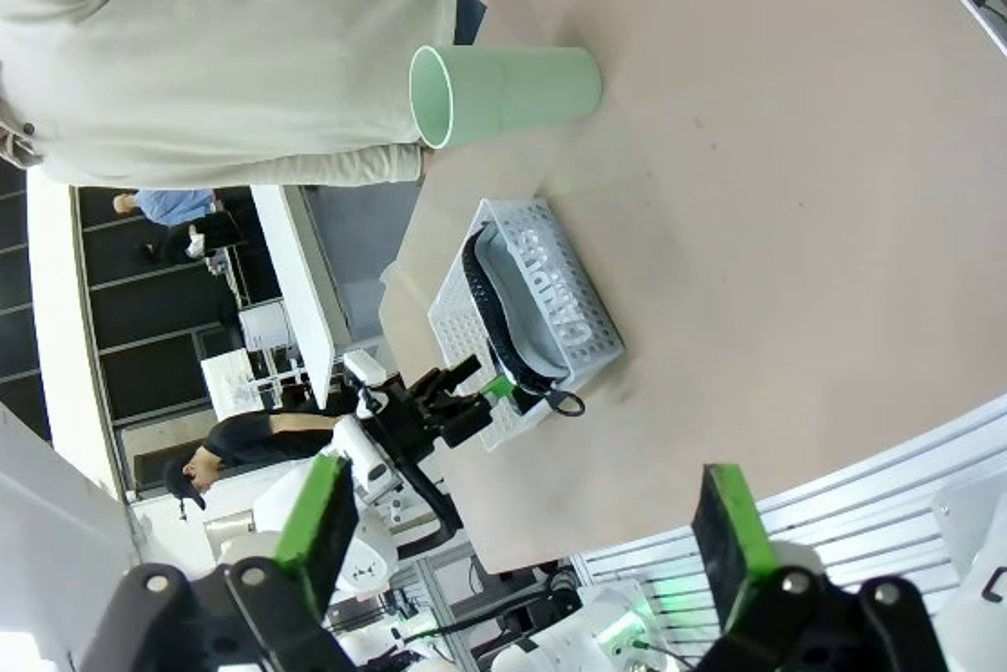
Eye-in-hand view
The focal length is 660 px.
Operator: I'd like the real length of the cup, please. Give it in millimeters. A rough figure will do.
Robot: 162
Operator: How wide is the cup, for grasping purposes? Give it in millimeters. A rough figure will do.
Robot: 68
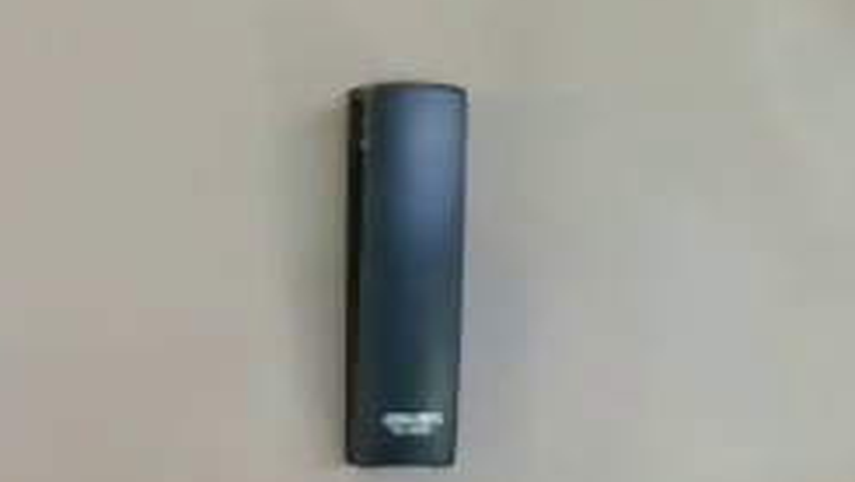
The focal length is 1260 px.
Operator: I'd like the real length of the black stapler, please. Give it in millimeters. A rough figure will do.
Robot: 110
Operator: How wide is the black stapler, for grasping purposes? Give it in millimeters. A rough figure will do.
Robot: 34
